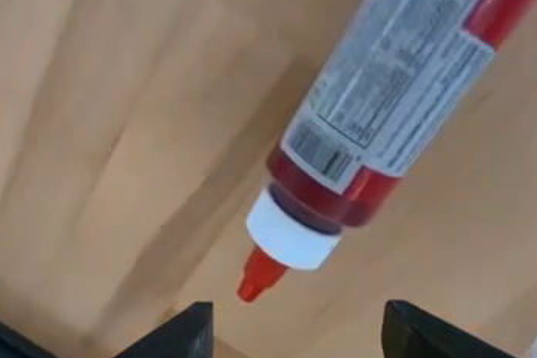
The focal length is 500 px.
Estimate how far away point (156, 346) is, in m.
0.081
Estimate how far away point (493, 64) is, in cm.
13.9
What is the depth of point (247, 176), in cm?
16.8
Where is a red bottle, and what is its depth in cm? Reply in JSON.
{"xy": [448, 0], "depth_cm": 10.5}
